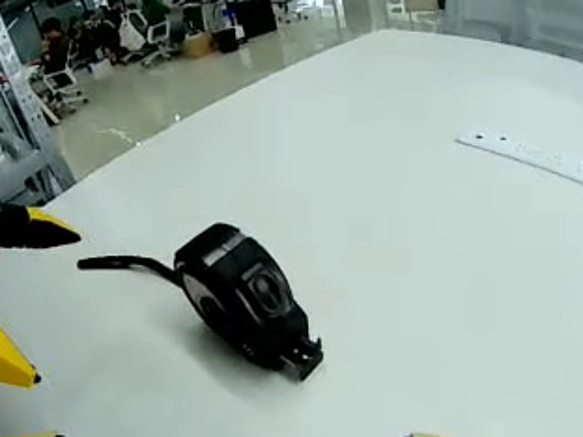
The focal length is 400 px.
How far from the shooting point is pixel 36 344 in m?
0.301

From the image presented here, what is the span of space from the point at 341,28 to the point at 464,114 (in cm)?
449.9

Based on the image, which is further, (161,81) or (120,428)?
(161,81)

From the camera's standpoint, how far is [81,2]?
4867 mm

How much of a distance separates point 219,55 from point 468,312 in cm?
478.6

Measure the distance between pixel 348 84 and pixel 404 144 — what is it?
0.251 metres

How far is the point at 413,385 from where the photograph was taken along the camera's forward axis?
0.767 feet

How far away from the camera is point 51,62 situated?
157.83 inches

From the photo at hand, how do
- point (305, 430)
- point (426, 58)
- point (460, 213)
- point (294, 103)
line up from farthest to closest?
point (426, 58) > point (294, 103) > point (460, 213) > point (305, 430)

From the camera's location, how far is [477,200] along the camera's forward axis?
0.375 meters

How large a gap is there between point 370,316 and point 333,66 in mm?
643

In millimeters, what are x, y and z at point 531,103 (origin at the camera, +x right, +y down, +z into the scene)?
(401, -194, 550)

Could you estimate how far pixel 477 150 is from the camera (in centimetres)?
45.1

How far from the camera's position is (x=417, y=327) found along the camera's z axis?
0.269 metres

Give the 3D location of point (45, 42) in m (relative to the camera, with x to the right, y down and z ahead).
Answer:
(-3.180, -2.519, 4.255)

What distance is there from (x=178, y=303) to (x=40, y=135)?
84.6cm

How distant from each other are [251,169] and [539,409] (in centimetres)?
40.0

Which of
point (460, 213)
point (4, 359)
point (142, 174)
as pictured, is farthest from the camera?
point (142, 174)

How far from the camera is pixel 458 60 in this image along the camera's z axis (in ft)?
2.461

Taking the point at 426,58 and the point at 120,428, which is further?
the point at 426,58

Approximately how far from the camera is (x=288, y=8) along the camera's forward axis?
5231 millimetres

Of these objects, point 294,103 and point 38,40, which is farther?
point 38,40

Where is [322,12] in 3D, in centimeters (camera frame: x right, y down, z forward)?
(54.7, -297.9, 520.3)
